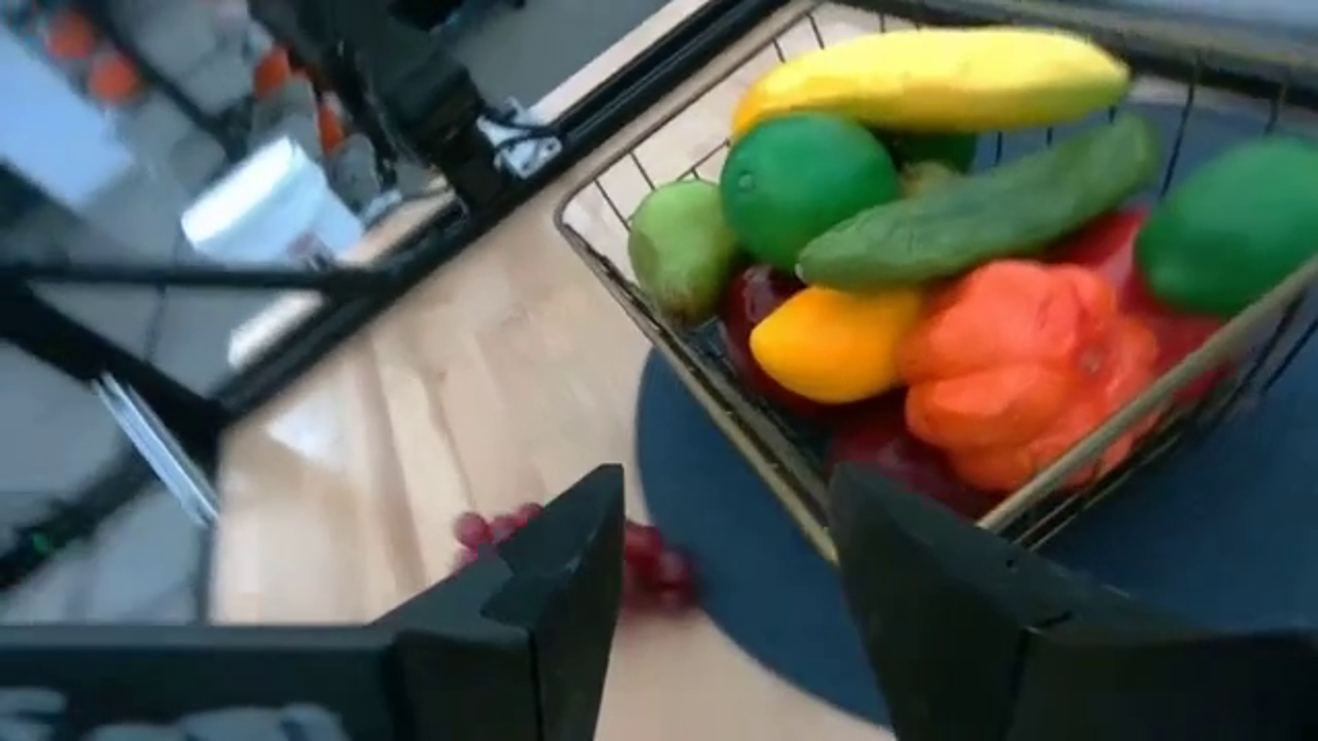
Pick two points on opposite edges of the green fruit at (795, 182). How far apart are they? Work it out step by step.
True size ≈ 6.8 cm
Edges: (731, 227), (868, 133)
Size in pixels = √((868 - 731)² + (227 - 133)²) = 166 px
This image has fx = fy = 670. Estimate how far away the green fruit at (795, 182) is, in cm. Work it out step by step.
Distance = focal length × true size / size in pixels = 670 × 6.8 / 166 = 27.4 cm
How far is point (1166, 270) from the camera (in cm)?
21.0
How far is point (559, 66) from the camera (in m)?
3.10
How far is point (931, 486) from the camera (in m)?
0.25
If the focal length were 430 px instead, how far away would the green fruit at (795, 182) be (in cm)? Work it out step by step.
Distance = focal length × true size / size in pixels = 430 × 6.8 / 166 = 17.6 cm
